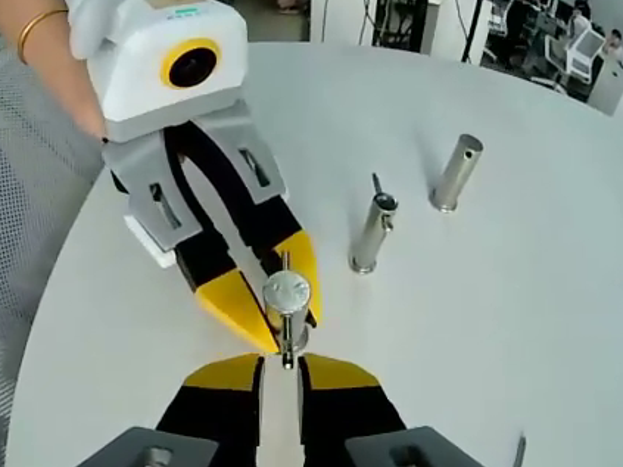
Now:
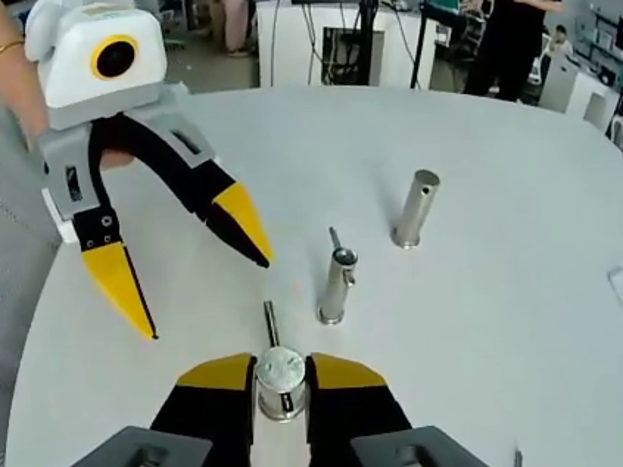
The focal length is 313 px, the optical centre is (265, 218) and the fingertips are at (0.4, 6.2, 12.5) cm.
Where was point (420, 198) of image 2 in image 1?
[462, 162]
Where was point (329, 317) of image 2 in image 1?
[361, 266]
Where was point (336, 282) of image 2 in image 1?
[374, 227]
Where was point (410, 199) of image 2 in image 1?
[452, 162]
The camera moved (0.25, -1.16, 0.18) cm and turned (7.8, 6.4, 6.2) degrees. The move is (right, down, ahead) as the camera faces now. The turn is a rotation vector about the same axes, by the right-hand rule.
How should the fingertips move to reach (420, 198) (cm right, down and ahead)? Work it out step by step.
Match in image 1: (462, 162)
Lens distortion: too large to triangulate
Depth: about 19.9 cm
Right of the camera: about 10.8 cm
Down from the camera: about -1.4 cm
From the fingertips = (right, down, depth) - fingertips = (10.8, -1.4, 19.9) - (0.4, 6.2, 12.5) = (10.4, -7.6, 7.4) cm
Between the fingers? no
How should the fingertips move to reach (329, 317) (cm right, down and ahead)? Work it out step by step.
Match in image 1: (361, 266)
Lens distortion: too large to triangulate
Depth: about 18.7 cm
Right of the camera: about 4.0 cm
Down from the camera: about 6.2 cm
From the fingertips = (right, down, depth) - fingertips = (4.0, 6.2, 18.7) - (0.4, 6.2, 12.5) = (3.6, 0.0, 6.2) cm
Between the fingers? no
